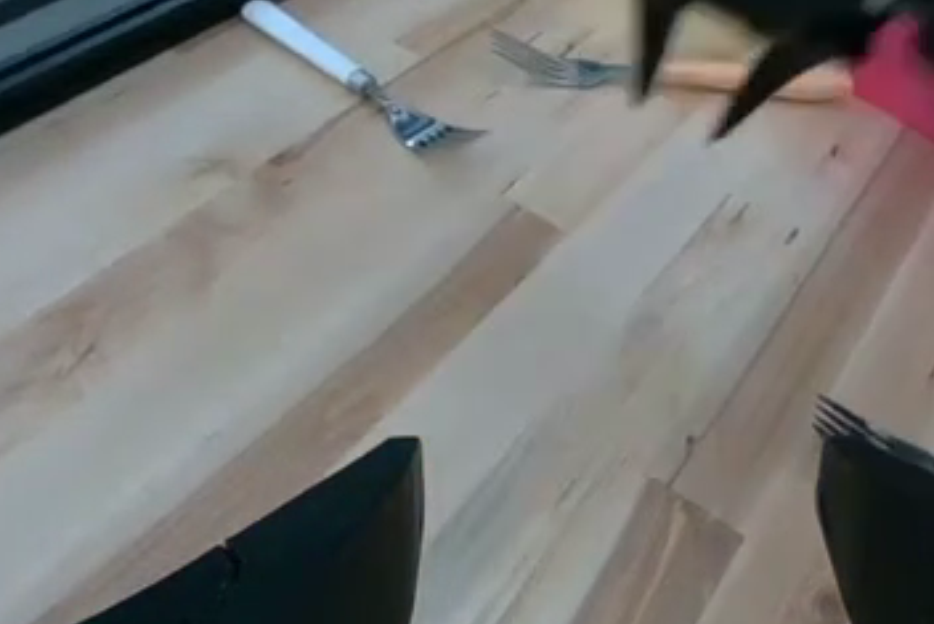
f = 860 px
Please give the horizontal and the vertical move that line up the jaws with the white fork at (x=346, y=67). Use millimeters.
112 mm left, 30 mm up
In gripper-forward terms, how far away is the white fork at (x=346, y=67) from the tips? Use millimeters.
357 mm
